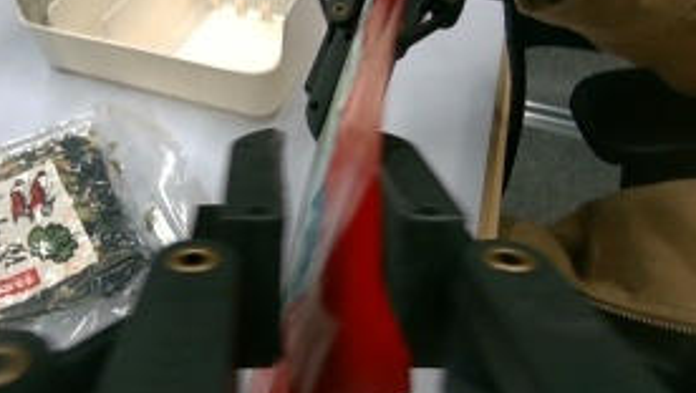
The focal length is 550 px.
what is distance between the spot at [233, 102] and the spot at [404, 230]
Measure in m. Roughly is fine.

Roughly 0.34 m in a straight line.

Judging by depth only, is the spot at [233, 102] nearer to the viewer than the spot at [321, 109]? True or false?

false

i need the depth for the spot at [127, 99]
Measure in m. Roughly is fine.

Depth: 0.42 m.

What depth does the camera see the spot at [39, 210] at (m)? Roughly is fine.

Looks like 0.33 m.

